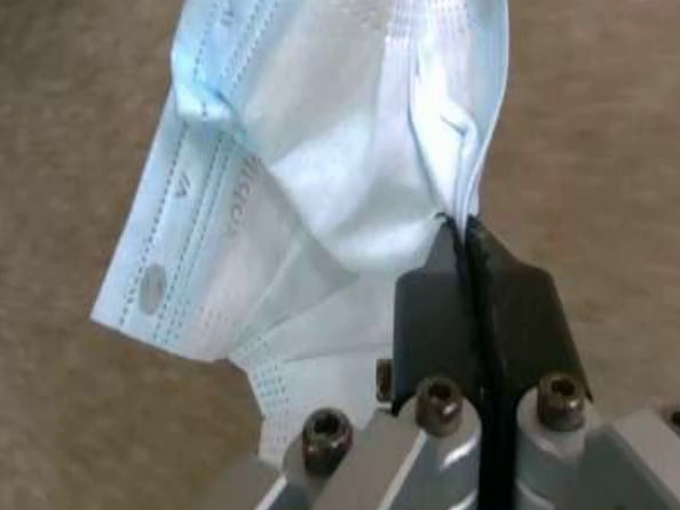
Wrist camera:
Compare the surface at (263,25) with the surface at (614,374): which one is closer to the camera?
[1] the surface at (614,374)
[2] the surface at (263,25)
[2]
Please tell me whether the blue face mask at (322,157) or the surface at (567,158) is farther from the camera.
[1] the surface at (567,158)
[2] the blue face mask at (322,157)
[1]
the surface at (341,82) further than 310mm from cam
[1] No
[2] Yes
[1]
